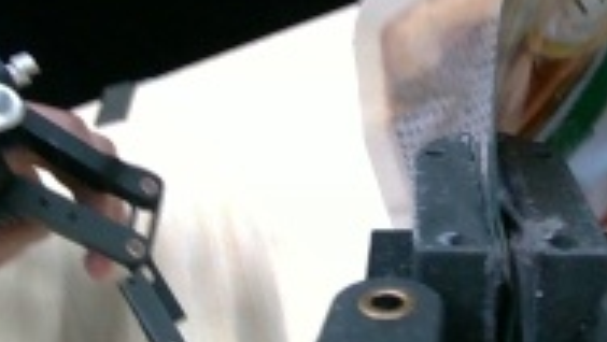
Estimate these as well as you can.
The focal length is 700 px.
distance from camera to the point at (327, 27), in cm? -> That's 50.7 centimetres.
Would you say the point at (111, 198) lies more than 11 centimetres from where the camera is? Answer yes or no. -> Yes.
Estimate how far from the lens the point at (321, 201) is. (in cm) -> Around 36.6 centimetres.
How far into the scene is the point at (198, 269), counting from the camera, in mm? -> Maybe 357 millimetres.
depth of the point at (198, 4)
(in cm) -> 100.8 centimetres, roughly.
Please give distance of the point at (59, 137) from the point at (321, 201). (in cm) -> My estimate is 14.7 centimetres.
